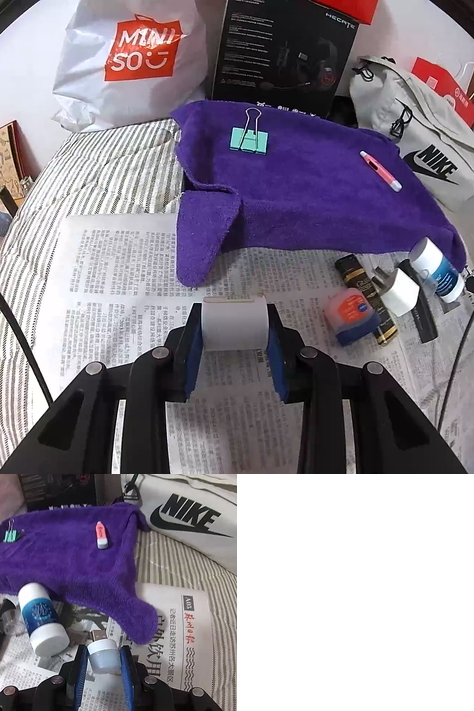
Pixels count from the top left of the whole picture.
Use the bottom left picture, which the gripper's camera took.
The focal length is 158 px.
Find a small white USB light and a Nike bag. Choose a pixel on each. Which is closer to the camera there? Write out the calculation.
Small white USB light: at (102, 656), depth ~ 11.1 cm
Nike bag: at (208, 505), depth ~ 15.3 cm
Compare the depths: 11.1 < 15.3
Answer: small white USB light
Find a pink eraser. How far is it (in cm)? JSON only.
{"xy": [101, 536], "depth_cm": 23.5}
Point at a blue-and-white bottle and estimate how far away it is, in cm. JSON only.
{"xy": [40, 615], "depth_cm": 13.6}
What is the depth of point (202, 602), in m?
0.16
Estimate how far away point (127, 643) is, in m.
0.15
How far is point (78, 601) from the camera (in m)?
0.17
